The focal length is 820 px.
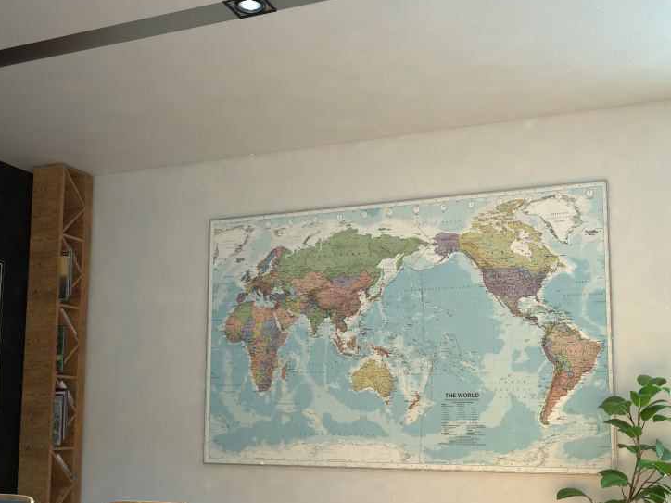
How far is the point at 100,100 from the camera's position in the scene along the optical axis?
5.89m

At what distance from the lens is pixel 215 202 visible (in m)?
7.10

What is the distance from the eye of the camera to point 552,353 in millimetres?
5764

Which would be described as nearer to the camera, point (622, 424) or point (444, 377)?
point (622, 424)

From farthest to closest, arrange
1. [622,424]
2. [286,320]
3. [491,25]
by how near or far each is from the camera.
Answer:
[286,320], [622,424], [491,25]

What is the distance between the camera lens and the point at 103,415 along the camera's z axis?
7.12 meters

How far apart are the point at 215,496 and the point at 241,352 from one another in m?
1.19

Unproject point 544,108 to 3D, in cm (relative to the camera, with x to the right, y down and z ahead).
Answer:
(150, -101, 600)

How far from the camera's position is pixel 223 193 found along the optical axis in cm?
708

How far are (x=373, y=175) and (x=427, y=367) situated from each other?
1590 mm

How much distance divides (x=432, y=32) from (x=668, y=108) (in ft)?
6.58

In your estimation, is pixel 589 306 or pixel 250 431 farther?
pixel 250 431

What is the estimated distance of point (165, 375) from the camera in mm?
6958

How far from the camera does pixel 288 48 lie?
5090mm

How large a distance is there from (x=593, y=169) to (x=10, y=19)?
12.9ft

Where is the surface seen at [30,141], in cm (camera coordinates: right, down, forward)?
(-247, -89, 673)

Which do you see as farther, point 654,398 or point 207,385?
point 207,385

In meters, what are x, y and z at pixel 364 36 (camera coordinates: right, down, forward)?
(0.17, -1.25, 4.94)

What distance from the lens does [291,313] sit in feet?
21.7

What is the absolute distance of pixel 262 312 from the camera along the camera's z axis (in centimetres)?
670

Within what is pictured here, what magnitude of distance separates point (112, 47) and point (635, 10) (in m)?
3.02

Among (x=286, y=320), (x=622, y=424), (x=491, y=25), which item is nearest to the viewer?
(x=491, y=25)

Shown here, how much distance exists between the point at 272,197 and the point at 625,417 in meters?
3.25
